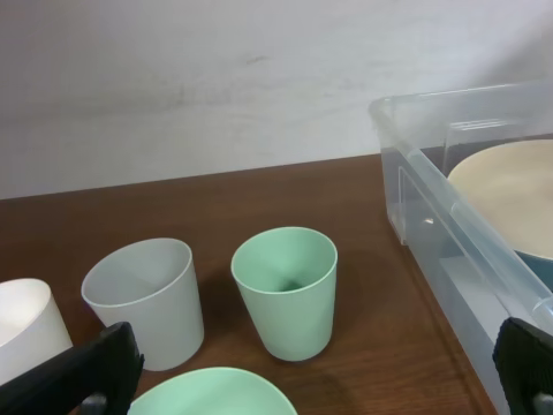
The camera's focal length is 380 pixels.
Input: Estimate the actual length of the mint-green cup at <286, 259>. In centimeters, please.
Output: Around 10.1 centimeters
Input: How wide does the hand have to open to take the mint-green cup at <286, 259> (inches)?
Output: Around 2.5 inches
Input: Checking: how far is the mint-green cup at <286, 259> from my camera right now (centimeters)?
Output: Around 31.5 centimeters
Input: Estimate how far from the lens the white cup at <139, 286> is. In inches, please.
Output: Around 12.2 inches
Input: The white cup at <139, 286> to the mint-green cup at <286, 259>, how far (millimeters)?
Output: Around 124 millimeters
